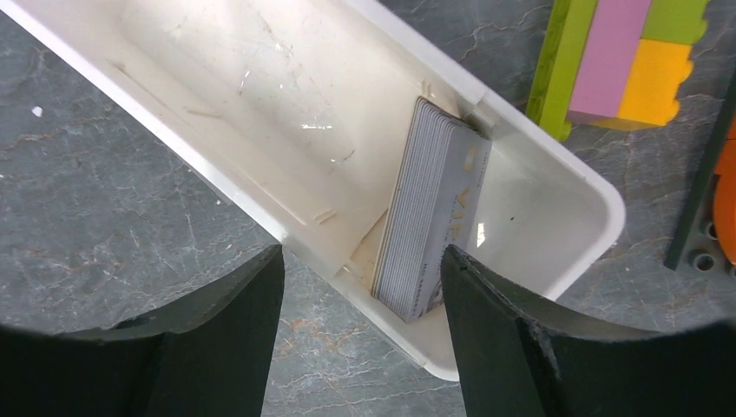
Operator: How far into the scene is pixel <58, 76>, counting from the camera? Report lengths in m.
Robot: 0.233 m
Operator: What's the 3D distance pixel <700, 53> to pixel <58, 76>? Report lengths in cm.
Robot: 35.4 cm
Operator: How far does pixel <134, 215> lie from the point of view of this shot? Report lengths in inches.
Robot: 9.3 in
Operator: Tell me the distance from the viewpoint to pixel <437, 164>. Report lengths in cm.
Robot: 14.7 cm
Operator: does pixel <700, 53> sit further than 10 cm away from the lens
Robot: Yes
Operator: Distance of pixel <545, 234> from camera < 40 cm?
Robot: Yes
